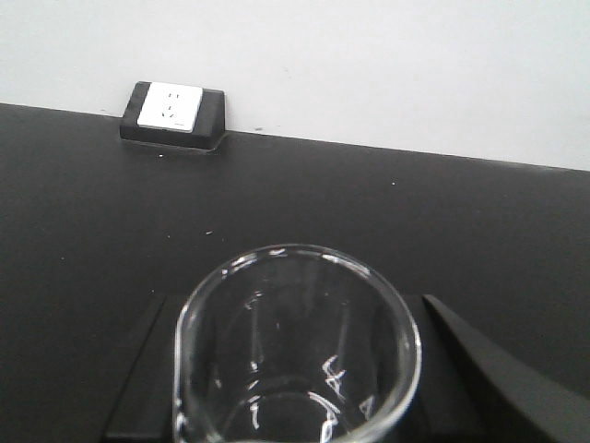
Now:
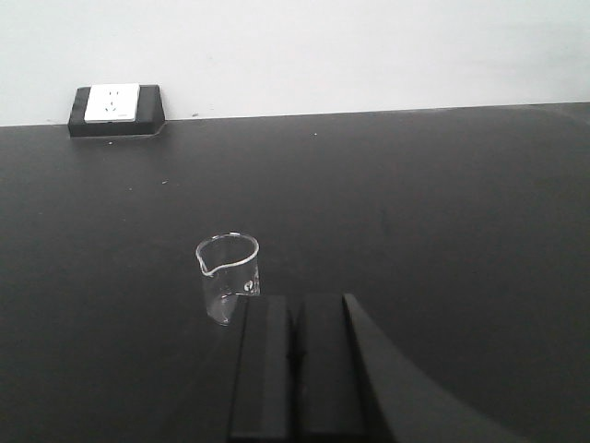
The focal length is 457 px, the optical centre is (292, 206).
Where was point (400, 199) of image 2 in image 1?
[496, 322]
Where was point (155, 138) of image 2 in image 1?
[211, 155]
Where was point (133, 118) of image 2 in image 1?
[190, 129]
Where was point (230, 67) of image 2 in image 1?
[307, 83]
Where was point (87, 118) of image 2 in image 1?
[140, 122]
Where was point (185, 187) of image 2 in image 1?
[232, 245]
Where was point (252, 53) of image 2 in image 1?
[335, 70]
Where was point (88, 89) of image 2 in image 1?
[147, 85]
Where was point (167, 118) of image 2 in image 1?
[227, 128]
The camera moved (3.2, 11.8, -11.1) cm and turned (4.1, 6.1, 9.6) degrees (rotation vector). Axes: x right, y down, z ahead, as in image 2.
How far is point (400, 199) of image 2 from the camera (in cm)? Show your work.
Same point in image 1: (496, 322)
Lens distortion: small
With the camera's turn undone = (496, 322) rotated by (-4.1, -6.1, -9.6) degrees = (462, 320)
Shift in y = 320 - 199 = 121 px
Pixels from centre = 320 - 206 = 114 px
Depth = (focal length * move down - pixels from centre * move ahead) / shift = (457 * 11.8 - 114 * (-11.1)) / 121 = (5392.6 - (-1265.4)) / 121 = 6658 / 121 = 55.0 cm
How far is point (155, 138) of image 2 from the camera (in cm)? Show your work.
Same point in image 1: (211, 155)
Lens distortion: small
With the camera's turn undone = (211, 155) rotated by (-4.1, -6.1, -9.6) degrees = (155, 206)
Shift in y = 206 - 138 = 68 px
Pixels from centre = 206 - 206 = 0 px
Depth = (focal length * move down - pixels from centre * move ahead) / shift = (457 * 11.8 - 0 * (-11.1)) / 68 = (5392.6 - 0) / 68 = 5392.6 / 68 = 79.3 cm
